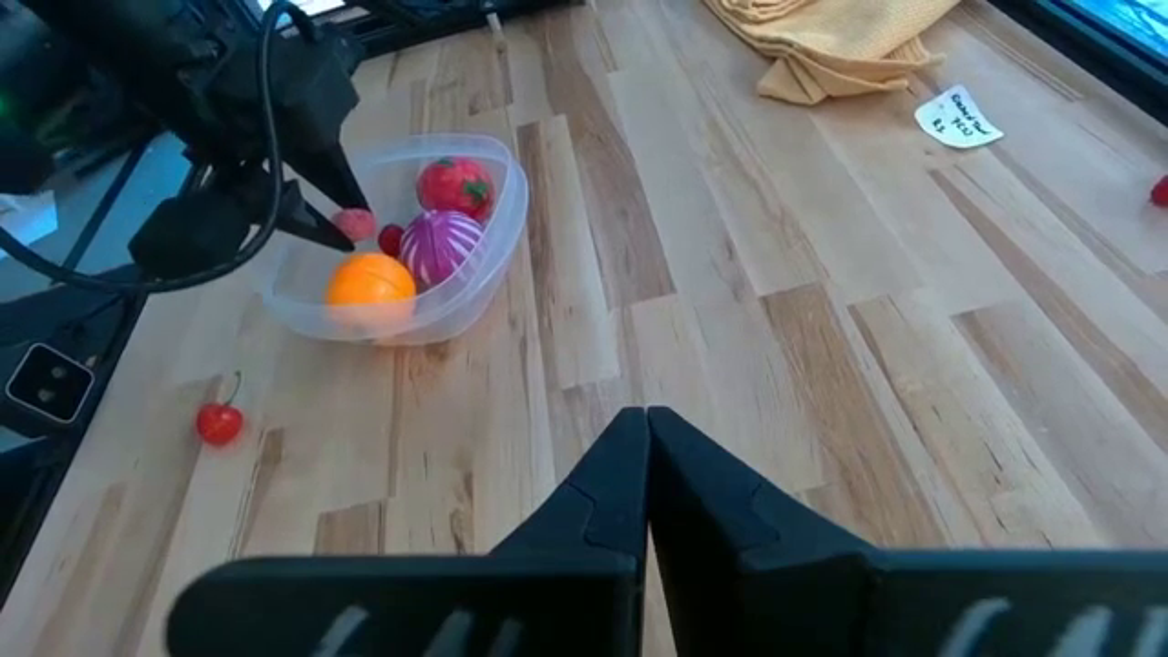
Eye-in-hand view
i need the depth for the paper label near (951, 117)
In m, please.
0.405 m
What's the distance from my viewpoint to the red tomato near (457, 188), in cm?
39.2 cm
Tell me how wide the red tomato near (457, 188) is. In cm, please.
5.1 cm
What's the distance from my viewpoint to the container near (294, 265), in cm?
42.3 cm
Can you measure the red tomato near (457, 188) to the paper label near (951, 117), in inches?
13.4 in
